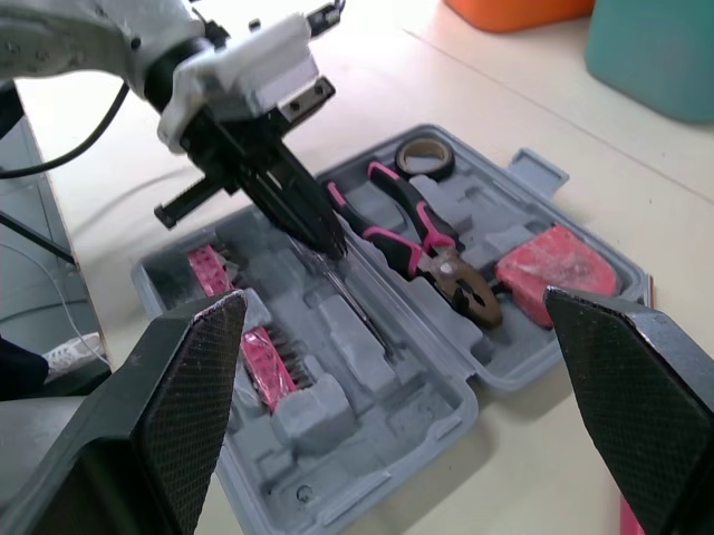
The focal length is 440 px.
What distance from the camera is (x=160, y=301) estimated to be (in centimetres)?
26.6

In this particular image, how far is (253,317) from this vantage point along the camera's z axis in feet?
0.829

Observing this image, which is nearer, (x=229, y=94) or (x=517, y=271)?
(x=229, y=94)

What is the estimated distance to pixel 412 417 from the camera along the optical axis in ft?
0.694

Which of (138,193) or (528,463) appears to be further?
(138,193)

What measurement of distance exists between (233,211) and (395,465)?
0.216m

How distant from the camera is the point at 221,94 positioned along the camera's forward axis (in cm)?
18.1

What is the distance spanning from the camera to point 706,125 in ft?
1.152

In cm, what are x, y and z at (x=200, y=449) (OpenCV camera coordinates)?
(-2.6, 3.0, 7.2)

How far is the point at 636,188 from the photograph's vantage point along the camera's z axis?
30.6 centimetres

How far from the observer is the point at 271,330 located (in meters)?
0.249

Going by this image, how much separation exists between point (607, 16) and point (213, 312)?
0.432 meters

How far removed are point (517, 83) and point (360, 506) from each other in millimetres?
391

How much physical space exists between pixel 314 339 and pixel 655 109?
1.149 feet

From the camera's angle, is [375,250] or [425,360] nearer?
[425,360]

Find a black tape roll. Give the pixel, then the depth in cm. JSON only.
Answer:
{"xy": [424, 157], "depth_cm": 33.3}

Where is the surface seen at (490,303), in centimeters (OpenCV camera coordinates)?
(7.3, 1.8, 23.8)

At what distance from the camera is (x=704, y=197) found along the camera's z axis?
0.969 feet
